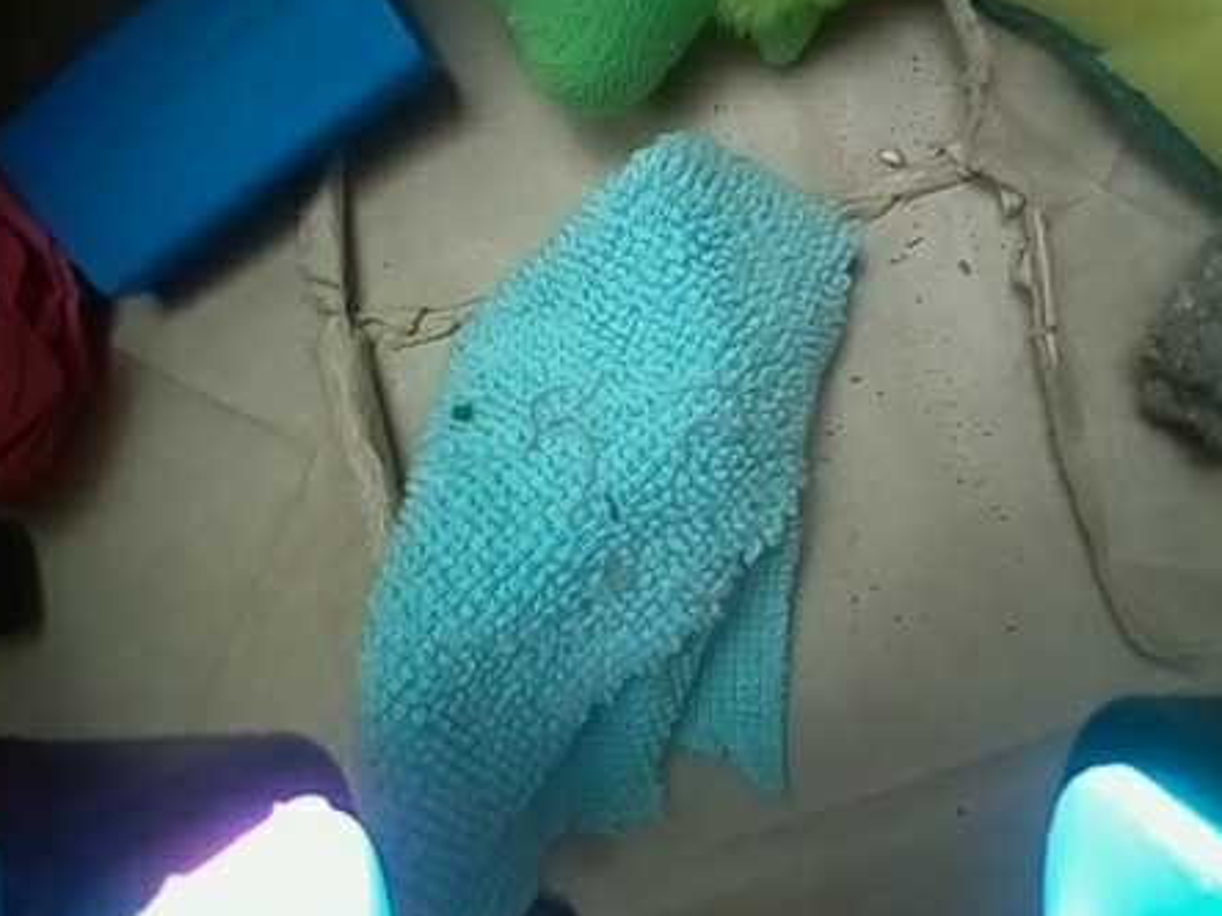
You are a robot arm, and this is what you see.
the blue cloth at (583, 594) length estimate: 0.097 m
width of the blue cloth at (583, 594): 0.056 m
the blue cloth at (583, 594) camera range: 0.113 m
